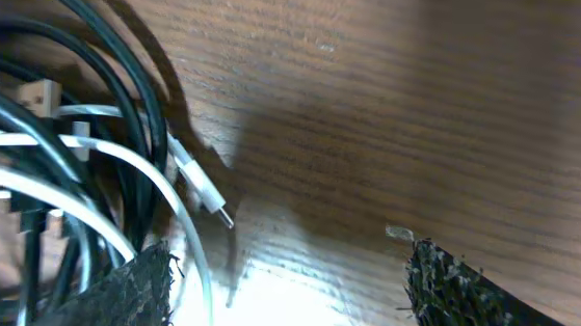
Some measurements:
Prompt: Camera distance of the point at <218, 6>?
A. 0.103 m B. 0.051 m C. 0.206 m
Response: A

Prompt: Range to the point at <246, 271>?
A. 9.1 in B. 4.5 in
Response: B

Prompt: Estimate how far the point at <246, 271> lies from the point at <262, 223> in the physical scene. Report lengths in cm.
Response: 1.7 cm.

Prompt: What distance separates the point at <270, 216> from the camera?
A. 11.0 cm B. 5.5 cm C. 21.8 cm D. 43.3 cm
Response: A

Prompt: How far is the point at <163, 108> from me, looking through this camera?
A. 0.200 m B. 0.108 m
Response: B

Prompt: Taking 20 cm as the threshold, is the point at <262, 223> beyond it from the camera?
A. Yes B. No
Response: B

